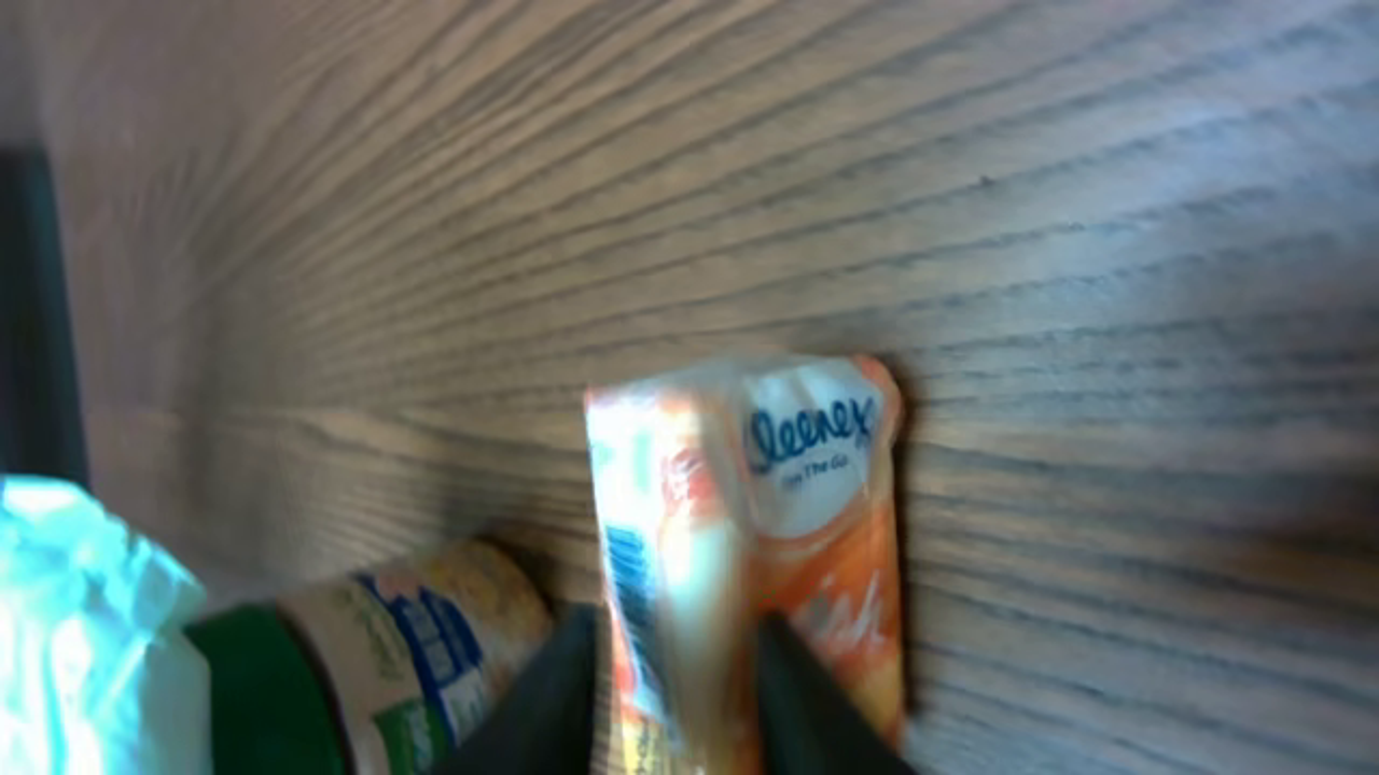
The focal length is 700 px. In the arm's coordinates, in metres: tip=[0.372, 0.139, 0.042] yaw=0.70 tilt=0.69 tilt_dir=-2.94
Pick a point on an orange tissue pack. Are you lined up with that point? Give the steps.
Orange tissue pack: pixel (819, 517)
Going straight down, the gripper lands at: (682, 641)
Offset right in the picture ~ 0.011 m
Offset up in the picture ~ 0.014 m
Picture right, in the arm's axes = (cos(yaw), sin(yaw)) = (cos(0.70), sin(0.70)) = (0.765, 0.644)
Picture up, in the arm's axes = (-sin(yaw), cos(yaw)) = (-0.644, 0.765)
Move = offset right * picture right + offset up * picture up = 0.011 * (0.765, 0.644) + 0.014 * (-0.644, 0.765) = (-0.001, 0.018) m
Goal = tip + move = (0.372, 0.139) + (-0.001, 0.018) = (0.371, 0.157) m
Length of the move = sqrt((-0.001)**2 + 0.018**2) = 0.018 m
Lined up (within 0.02 m)? 0.018 < 0.02, so yes
